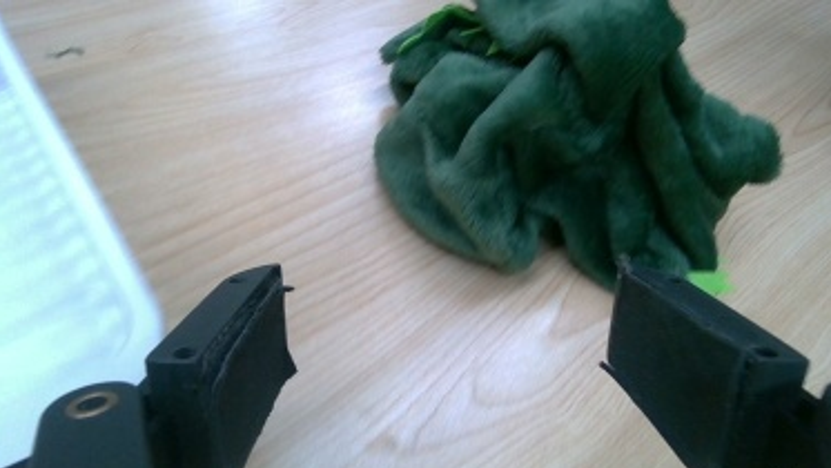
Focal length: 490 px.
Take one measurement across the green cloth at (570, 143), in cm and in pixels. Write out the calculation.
True size ≈ 16.2 cm
Endpoints: (375, 143), (778, 143)
Size in pixels = 778 − 375 = 403 px
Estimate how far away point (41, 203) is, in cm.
21.3
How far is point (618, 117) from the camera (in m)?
0.171
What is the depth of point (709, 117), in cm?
17.8
